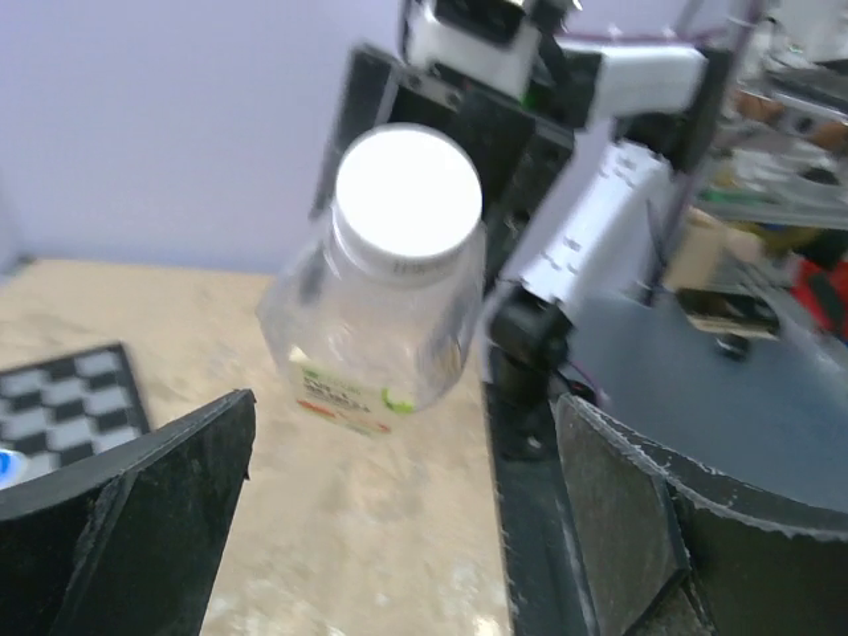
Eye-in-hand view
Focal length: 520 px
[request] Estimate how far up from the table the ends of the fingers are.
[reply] The drop is 333 mm.
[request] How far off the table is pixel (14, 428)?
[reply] Its height is 26 mm.
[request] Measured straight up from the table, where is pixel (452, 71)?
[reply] Its height is 395 mm.
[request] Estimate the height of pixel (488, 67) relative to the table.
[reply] It's 398 mm up.
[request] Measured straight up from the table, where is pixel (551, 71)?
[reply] Its height is 385 mm.
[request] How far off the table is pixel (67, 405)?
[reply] Its height is 25 mm.
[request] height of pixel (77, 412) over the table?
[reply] Its height is 24 mm.
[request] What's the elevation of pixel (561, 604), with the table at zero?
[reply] It's 0 mm up.
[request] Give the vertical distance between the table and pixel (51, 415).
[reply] It's 25 mm up.
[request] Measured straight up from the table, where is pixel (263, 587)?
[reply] Its height is 0 mm.
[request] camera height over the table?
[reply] The camera is at 439 mm.
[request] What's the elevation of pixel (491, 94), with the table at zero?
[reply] Its height is 388 mm.
